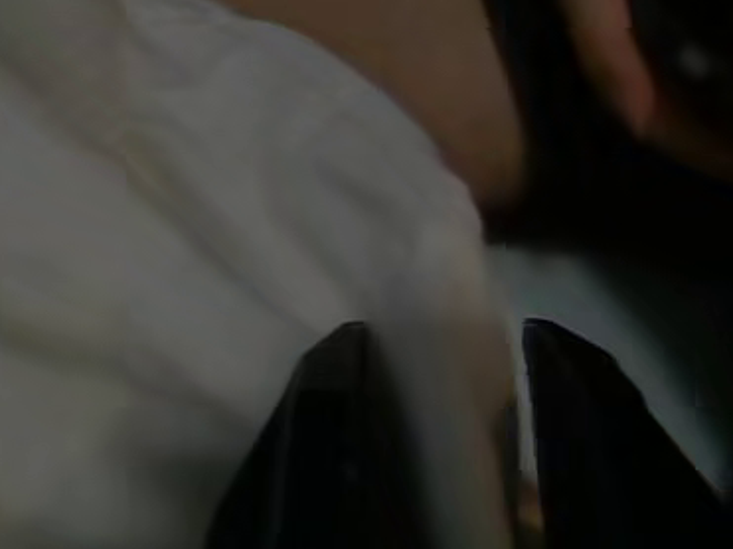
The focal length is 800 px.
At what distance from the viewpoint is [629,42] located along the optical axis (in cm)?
22.5

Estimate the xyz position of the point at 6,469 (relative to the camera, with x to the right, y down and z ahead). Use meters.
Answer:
(-0.043, 0.023, 0.098)

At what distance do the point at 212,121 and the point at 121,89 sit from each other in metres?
0.017

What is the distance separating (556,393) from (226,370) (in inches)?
1.78

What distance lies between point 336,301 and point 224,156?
0.111ft

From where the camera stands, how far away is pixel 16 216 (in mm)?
116

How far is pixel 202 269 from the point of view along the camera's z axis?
0.120 meters

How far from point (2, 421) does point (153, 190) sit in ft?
0.136

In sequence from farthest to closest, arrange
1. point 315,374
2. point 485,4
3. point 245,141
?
point 485,4 > point 245,141 > point 315,374

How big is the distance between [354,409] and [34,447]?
0.141ft

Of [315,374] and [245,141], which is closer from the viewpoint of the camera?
[315,374]

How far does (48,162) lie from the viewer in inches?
4.78

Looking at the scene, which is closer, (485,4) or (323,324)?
(323,324)

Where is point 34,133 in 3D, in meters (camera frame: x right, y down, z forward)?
(-0.051, -0.022, 0.123)

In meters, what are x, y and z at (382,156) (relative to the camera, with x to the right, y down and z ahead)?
(0.003, -0.021, 0.140)

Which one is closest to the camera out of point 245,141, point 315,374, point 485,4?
point 315,374

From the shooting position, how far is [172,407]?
107 millimetres

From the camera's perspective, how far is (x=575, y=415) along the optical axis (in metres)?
0.087

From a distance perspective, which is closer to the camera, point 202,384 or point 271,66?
point 202,384

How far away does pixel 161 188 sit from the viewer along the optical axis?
0.414ft

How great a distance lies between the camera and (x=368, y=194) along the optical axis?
5.21 inches

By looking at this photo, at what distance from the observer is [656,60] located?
0.725 ft

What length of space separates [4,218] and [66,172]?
0.039ft
